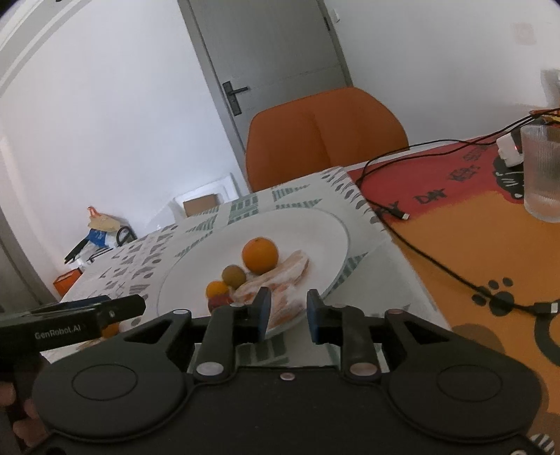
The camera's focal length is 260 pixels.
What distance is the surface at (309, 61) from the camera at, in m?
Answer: 1.414
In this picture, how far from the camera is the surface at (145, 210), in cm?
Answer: 176.6
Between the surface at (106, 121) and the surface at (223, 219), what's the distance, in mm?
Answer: 1715
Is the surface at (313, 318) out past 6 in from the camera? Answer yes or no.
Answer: No.
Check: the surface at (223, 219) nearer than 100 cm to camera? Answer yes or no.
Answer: Yes.
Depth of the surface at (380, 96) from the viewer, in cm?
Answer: 121.5
